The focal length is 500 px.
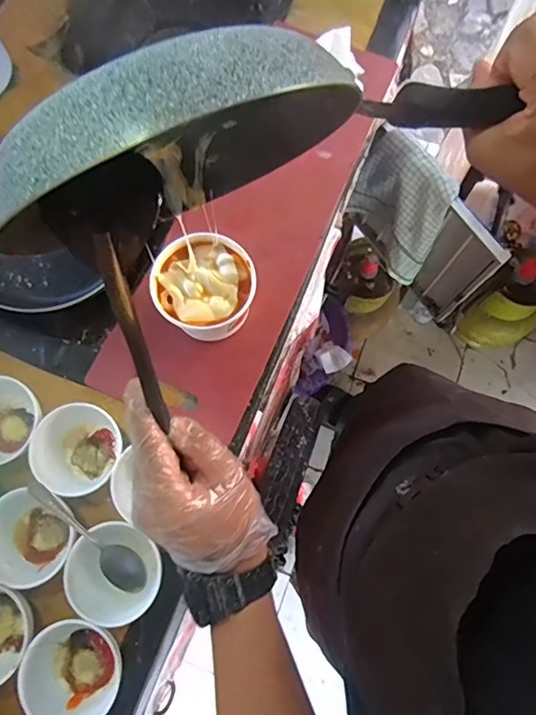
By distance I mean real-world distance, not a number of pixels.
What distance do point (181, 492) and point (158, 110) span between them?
9.54 inches

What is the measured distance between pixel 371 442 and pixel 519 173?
37.1 cm

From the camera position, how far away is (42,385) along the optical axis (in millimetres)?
573

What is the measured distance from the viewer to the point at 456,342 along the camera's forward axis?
4.900 feet

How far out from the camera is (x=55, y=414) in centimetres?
52.6

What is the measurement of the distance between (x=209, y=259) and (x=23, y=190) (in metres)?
0.317

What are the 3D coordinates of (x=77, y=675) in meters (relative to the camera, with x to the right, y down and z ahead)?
(-0.186, 0.310, 0.482)

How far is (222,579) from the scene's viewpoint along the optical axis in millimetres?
370

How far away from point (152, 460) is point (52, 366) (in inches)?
11.86

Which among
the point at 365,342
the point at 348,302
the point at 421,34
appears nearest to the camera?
the point at 348,302

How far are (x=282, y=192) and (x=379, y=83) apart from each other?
0.194 meters

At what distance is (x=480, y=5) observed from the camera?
5.892 feet

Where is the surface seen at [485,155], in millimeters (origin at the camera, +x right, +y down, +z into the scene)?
(144, -134, 330)

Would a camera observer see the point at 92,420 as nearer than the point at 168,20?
Yes

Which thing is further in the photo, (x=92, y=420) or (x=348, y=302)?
(x=348, y=302)

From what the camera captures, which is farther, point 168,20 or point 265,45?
point 168,20

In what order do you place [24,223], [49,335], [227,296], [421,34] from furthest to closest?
[421,34] > [49,335] > [227,296] > [24,223]

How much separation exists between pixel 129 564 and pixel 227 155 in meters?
0.405

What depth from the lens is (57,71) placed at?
667 millimetres

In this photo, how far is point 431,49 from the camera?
179.4cm

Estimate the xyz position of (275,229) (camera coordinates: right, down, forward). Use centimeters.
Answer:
(0.9, -16.0, 62.3)

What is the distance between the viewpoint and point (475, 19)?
1790mm

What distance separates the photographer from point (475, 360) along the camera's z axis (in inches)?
58.55
